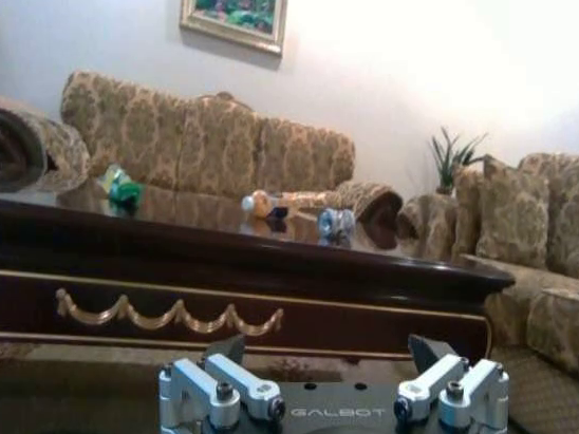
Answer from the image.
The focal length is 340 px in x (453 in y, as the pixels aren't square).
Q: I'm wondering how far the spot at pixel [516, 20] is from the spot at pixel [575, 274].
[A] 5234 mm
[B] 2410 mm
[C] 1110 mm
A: B
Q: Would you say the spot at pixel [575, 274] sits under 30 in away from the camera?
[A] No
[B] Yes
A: A
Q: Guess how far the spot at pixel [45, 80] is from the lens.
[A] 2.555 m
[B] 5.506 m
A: A
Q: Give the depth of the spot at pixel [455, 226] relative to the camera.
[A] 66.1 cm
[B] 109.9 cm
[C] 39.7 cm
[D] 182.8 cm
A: D
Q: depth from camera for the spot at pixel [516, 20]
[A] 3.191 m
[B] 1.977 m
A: A
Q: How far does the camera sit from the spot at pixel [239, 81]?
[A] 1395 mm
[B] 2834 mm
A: B
